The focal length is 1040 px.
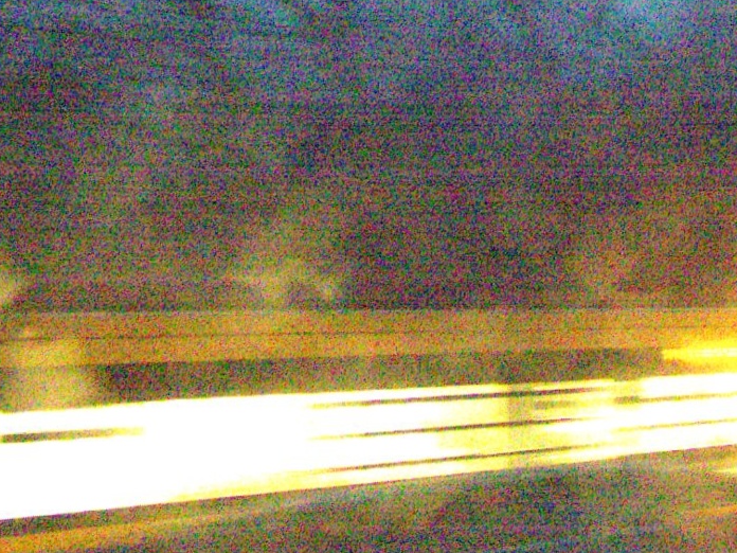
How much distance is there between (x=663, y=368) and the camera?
563 inches

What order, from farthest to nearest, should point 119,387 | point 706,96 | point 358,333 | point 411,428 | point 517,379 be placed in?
point 706,96 > point 517,379 > point 358,333 > point 119,387 > point 411,428

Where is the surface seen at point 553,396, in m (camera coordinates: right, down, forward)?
(2.45, 1.52, 13.61)

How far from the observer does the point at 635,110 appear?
1204 inches

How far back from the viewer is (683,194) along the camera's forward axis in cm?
3289

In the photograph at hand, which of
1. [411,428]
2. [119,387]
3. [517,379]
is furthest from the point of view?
[517,379]

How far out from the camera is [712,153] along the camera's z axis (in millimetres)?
31458

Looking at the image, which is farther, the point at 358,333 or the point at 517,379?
the point at 517,379

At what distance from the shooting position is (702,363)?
14546 mm

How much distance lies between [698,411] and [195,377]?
5.82 meters

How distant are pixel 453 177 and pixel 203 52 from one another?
8927 millimetres

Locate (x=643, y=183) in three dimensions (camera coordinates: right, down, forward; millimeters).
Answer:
(9069, -2937, 33671)

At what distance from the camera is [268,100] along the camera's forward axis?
30.9m

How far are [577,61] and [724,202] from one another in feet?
43.6

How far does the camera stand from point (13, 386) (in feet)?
35.0

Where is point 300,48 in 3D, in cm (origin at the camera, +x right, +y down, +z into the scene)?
(-216, -713, 3414)

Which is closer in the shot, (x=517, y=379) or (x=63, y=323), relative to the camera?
(x=63, y=323)

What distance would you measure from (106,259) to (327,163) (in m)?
16.2

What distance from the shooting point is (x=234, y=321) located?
38.2 ft

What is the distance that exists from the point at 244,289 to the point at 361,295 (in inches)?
140

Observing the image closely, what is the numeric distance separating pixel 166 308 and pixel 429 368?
128 inches

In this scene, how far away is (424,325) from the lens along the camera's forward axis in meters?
12.7

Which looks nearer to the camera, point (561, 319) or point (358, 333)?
point (358, 333)
